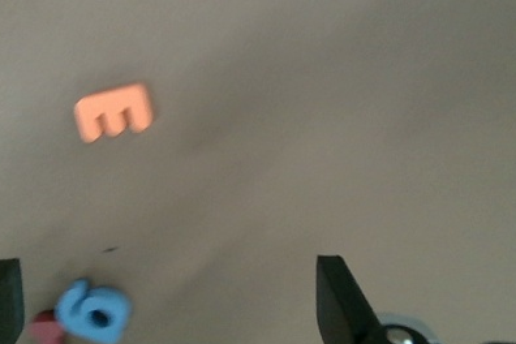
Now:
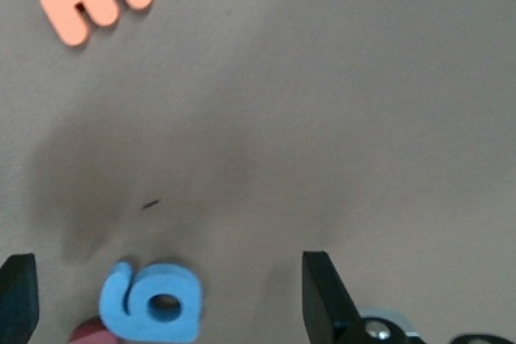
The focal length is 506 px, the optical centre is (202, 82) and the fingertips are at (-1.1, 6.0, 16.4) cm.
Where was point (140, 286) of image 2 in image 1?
[87, 301]
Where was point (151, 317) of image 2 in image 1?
[89, 322]
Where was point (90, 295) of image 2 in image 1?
[53, 295]
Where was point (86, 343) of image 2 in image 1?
[42, 326]
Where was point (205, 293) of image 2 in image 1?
[132, 313]
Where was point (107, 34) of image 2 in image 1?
[112, 140]
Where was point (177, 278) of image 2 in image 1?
[115, 301]
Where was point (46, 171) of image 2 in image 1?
[40, 219]
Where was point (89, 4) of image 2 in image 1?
[106, 118]
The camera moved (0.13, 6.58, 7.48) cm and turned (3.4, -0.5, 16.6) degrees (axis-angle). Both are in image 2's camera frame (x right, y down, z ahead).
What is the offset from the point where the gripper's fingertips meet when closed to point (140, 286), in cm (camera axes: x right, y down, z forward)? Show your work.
In image 1: (87, 301)
Lens distortion: small
With the camera's turn undone = (87, 301) rotated by (-3.4, 0.5, -16.6) degrees = (162, 361)
Parallax in y = 361 - 286 = 75 px
Pixels from centre = 361 - 82 = 279 px
Depth = (focal length * move down - pixels from centre * move ahead) / parallax = (506 * 6.58 - 279 * 7.48) / 75 = (3329.48 - 2086.92) / 75 = 1242.56 / 75 = 16.6 cm
Right of the camera = (x - centre x) * depth / focal length = (140 - 202) * 16.6 / 506 = -2.0 cm
Down from the camera = (y - centre y) * depth / focal length = (286 - 82) * 16.6 / 506 = 6.7 cm
Offset = (right, down, depth) - fingertips = (-2.0, 6.7, 16.6) - (-1.1, 6.0, 16.4) = (-0.9, 0.7, 0.2) cm
If I closed now, would that point be between the fingertips? yes
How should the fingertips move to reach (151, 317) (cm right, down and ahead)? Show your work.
In image 1: (89, 322)
Lens distortion: small
With the camera's turn undone = (89, 322) rotated by (-3.4, 0.5, -16.6) degrees = (170, 382)
Parallax in y = 382 - 317 = 65 px
Pixels from centre = 382 - 82 = 300 px
Depth = (focal length * move down - pixels from centre * move ahead) / parallax = (506 * 6.58 - 300 * 7.48) / 65 = (3329.48 - 2244) / 65 = 1085.48 / 65 = 16.7 cm
Right of the camera = (x - centre x) * depth / focal length = (151 - 202) * 16.7 / 506 = -1.7 cm
Down from the camera = (y - centre y) * depth / focal length = (317 - 82) * 16.7 / 506 = 7.8 cm
Offset = (right, down, depth) - fingertips = (-1.7, 7.8, 16.7) - (-1.1, 6.0, 16.4) = (-0.6, 1.8, 0.3) cm
If I closed now, would that point be between the fingertips? no
